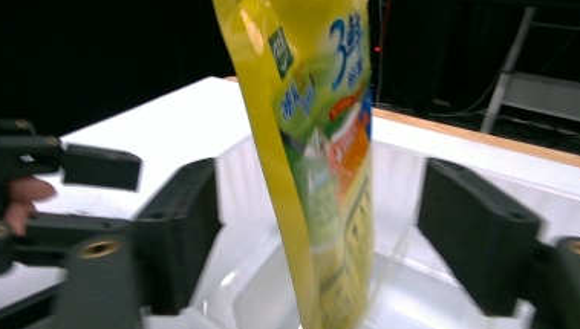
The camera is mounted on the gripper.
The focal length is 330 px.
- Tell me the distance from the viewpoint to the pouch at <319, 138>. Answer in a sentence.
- The pouch at <319, 138> sits 4.9 in from the camera.
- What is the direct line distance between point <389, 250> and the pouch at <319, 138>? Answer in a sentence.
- The direct distance between point <389, 250> and the pouch at <319, 138> works out to 6.7 in.
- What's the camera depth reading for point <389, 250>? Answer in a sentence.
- In this image, the depth of point <389, 250> is roughly 10.3 in.
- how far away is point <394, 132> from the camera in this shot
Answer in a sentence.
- Point <394, 132> has a depth from the camera of 16.8 in.
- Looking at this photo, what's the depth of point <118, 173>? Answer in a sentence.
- In this image, the depth of point <118, 173> is roughly 7.7 in.
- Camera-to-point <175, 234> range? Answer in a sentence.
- The depth of point <175, 234> is 2.7 in.
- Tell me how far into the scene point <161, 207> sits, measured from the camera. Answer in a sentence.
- The distance from the camera to point <161, 207> is 2.9 in.
